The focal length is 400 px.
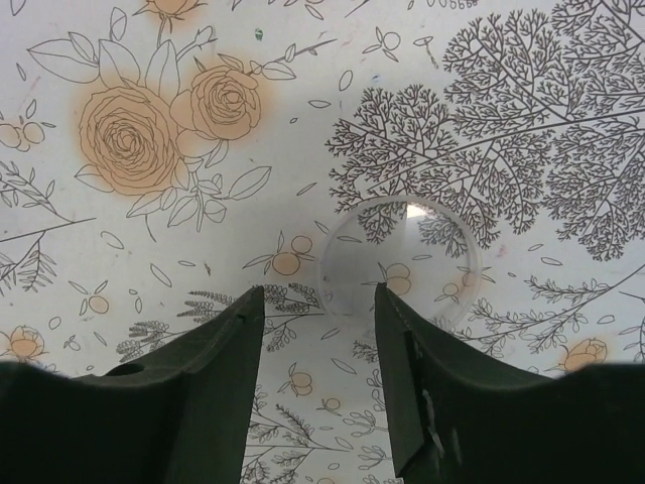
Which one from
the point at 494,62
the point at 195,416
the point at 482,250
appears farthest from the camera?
the point at 482,250

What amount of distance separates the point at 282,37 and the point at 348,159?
48 millimetres

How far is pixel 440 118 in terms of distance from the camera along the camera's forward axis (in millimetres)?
143

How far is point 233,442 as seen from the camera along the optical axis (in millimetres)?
98

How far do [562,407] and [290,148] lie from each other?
128 mm

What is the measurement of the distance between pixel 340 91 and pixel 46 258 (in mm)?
144

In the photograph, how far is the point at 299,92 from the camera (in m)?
0.142

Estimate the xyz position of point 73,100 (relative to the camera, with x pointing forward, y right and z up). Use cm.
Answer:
(14.7, -9.4, 5.5)

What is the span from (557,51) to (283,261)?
12.5 centimetres

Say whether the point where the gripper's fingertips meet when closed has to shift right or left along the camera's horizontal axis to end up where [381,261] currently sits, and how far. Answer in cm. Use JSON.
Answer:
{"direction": "right", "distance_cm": 2.6}

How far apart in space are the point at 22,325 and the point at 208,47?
15.4 cm

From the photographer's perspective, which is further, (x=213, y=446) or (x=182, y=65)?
(x=182, y=65)

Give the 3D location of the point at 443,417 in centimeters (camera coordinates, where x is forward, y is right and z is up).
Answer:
(6.4, 2.0, -2.8)

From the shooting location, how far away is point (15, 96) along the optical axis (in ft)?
0.485

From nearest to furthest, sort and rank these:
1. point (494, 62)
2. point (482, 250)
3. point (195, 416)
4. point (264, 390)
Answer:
point (195, 416)
point (494, 62)
point (482, 250)
point (264, 390)

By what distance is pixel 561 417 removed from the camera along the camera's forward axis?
38 mm

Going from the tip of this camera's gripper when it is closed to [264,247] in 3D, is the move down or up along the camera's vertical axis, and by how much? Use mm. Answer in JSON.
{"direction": "up", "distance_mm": 19}

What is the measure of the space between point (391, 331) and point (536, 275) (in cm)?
8.6

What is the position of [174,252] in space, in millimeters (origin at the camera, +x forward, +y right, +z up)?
(167, -63, -3)

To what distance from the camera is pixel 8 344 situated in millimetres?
189

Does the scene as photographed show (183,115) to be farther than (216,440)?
Yes

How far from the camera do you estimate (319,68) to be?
139 mm

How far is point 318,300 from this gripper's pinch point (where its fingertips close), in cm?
2.3

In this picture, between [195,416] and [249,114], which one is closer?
[195,416]

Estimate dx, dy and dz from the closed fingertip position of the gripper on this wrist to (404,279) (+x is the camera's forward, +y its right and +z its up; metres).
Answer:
(0.017, 0.036, 0.005)

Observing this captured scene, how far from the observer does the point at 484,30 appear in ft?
0.435

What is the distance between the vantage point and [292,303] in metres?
0.173
